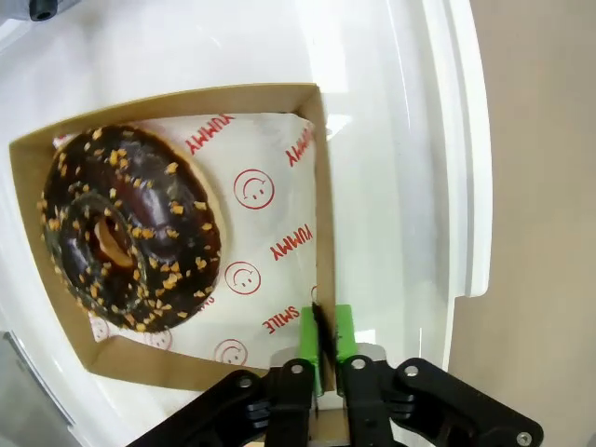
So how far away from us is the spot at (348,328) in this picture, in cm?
The camera is 12.2 cm from the spot at (348,328).

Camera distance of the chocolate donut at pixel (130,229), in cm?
Its depth is about 11.4 cm.

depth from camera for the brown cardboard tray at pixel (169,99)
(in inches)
About 4.4 in from the camera.

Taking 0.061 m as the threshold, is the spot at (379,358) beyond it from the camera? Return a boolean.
True

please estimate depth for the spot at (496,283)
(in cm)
I'd estimate 15.9 cm.

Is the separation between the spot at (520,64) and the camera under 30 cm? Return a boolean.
True

